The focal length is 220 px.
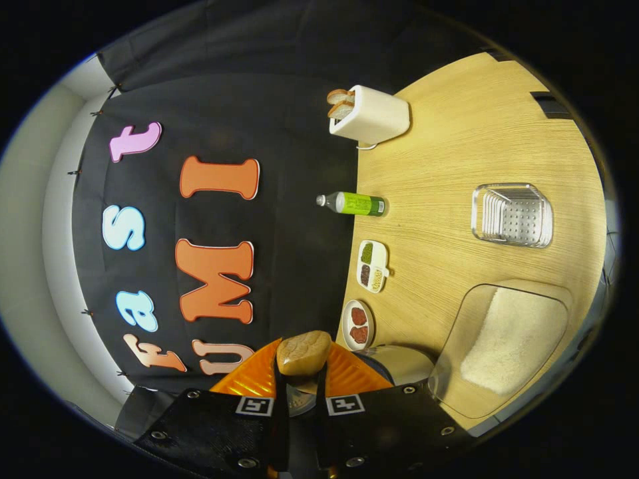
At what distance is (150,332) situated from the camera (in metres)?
0.67

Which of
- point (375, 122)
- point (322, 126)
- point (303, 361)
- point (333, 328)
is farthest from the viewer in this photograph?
point (333, 328)

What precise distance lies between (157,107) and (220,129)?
1.197ft

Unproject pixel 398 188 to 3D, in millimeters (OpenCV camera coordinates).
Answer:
(224, -162, 557)

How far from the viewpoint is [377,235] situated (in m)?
0.67

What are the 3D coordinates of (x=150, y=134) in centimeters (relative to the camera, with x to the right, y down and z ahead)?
(-66.2, -49.6, 55.2)

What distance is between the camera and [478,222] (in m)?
0.31

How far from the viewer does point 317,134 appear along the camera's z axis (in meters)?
0.75

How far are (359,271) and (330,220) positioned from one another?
0.25 meters

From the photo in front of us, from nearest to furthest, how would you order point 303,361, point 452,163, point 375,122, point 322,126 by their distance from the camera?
1. point 303,361
2. point 452,163
3. point 375,122
4. point 322,126

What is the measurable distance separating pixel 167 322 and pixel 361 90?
1160mm

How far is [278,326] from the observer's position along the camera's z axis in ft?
2.79

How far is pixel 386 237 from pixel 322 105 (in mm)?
659

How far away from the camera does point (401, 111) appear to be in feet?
1.34

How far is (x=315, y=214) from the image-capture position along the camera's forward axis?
81.3cm

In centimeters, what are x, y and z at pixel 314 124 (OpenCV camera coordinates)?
(-0.7, -52.5, 73.9)

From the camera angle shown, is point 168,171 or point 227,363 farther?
point 227,363

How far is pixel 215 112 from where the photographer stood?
0.62 m

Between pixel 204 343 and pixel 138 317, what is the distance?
0.35m

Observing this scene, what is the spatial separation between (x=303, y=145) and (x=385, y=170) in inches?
13.53

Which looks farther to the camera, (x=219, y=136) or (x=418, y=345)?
(x=219, y=136)

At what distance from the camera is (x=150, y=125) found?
53.8 cm

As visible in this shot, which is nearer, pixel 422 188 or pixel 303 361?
pixel 303 361
